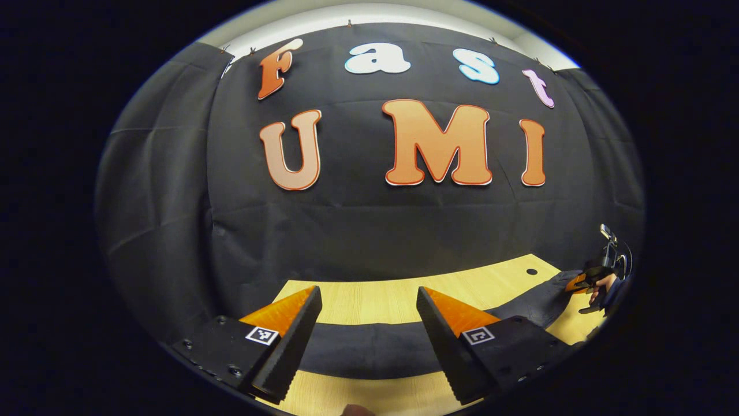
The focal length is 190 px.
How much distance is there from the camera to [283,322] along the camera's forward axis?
0.082m
